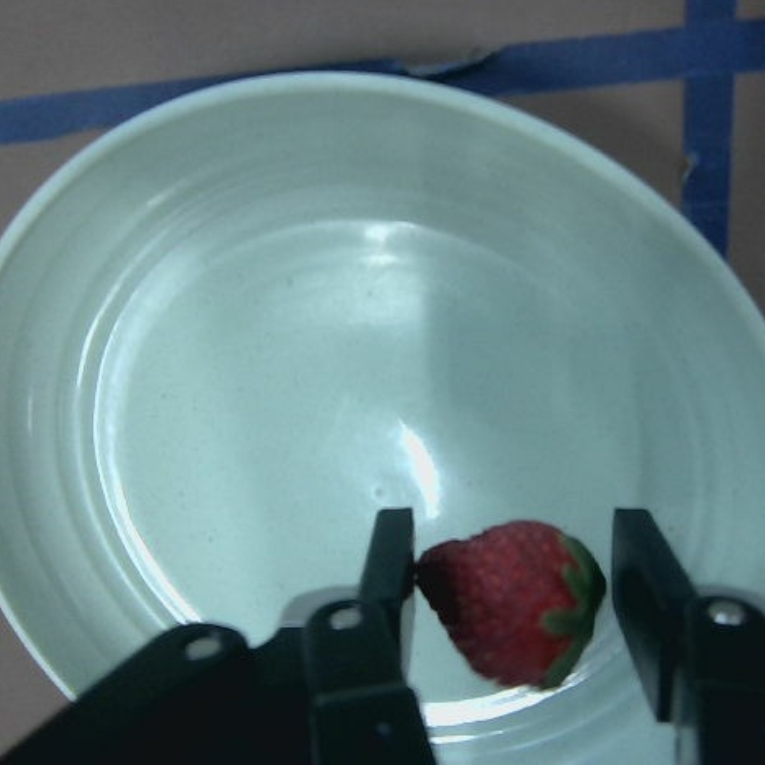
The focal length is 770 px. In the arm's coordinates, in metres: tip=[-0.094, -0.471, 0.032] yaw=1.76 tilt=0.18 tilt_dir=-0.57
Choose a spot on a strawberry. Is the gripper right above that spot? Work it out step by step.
Strawberry: pixel (515, 592)
Going straight down, the gripper lands at: (515, 555)
Gap right in the picture ≈ 0.001 m
Gap up in the picture ≈ 0.005 m (as if seen from straight overhead; perspective puts the point's pixel below the landing spot)
Picture right, in the arm's axes = (cos(yaw), sin(yaw)) = (cos(1.76), sin(1.76)) = (-0.188, 0.982)
Picture up, in the arm's axes = (-sin(yaw), cos(yaw)) = (-0.982, -0.188)
Move = gap right * picture right + gap up * picture up = 0.001 * (-0.188, 0.982) + 0.005 * (-0.982, -0.188) = (-0.005, 0.000) m
New position = tip + move = (-0.094, -0.471) + (-0.005, 0.000) = (-0.099, -0.471) m
Distance to move = sqrt((-0.005)^2 + 0.000^2) = 0.005 m
Lined up (within 0.02 m)? 0.005 < 0.02, so yes
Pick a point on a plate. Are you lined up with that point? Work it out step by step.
Plate: pixel (307, 302)
Going straight down, the gripper lands at: (515, 555)
Gap right in the picture ≈ -0.050 m
Gap up in the picture ≈ 0.046 m
Picture right, in the arm's axes = (cos(yaw), sin(yaw)) = (cos(1.76), sin(1.76)) = (-0.188, 0.982)
Picture up, in the arm's axes = (-sin(yaw), cos(yaw)) = (-0.982, -0.188)
Move = gap right * picture right + gap up * picture up = -0.050 * (-0.188, 0.982) + 0.046 * (-0.982, -0.188) = (-0.036, -0.058) m
New position = tip + move = (-0.094, -0.471) + (-0.036, -0.058) = (-0.130, -0.529) m
Distance to move = sqrt((-0.036)^2 + (-0.058)^2) = 0.068 m
Lined up (within 0.02 m)? 0.068 >= 0.02, so no
